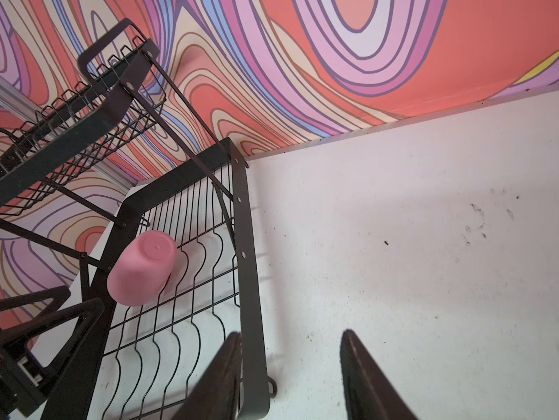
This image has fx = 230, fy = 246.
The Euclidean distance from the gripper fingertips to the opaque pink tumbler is 12.8 inches.
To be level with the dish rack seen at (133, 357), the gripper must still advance 6.0 inches.
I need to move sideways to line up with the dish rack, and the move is 8.5 inches left.
